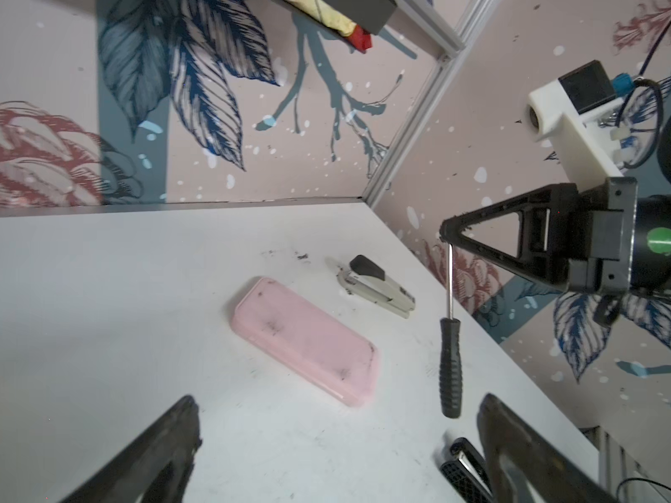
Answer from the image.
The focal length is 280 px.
<question>Would shoving the screwdriver @ (451,383) rightward bring it closer to the middle of the picture?</question>
<answer>no</answer>
<question>If the hand sits mid-frame, which side of it, right or left, has less room to spare because of the screwdriver @ (451,383)?</question>
<answer>right</answer>
